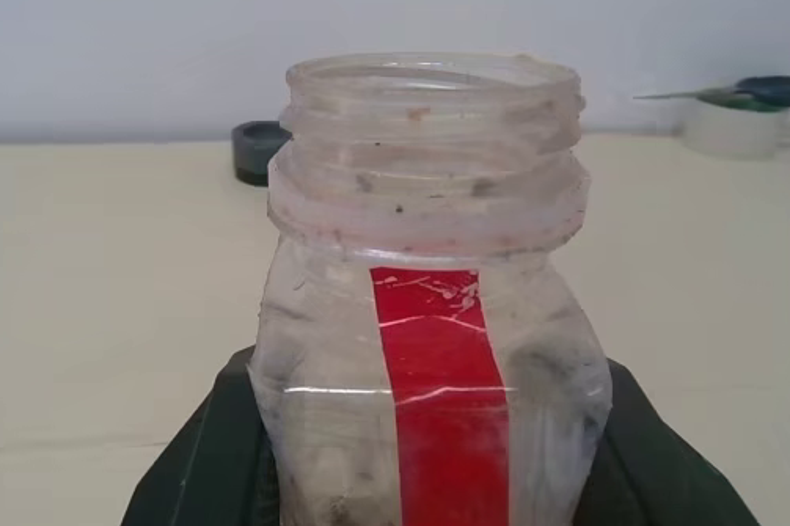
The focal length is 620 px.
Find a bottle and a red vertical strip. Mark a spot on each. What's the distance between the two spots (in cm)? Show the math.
Bottle: at (429, 374), depth ≈ 6.4 cm
Red vertical strip: at (451, 402), depth ≈ 6.2 cm
Gap in the image plane ≈ 0.3 cm
Depth gap = 6.4 - 6.2 = 0.2 cm
Distance = √(gap in the image plane² + depth gap²) = √(0.3² + 0.2²) = 0.4 cm
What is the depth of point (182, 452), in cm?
6.8
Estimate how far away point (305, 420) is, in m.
0.07
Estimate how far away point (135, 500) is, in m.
0.06
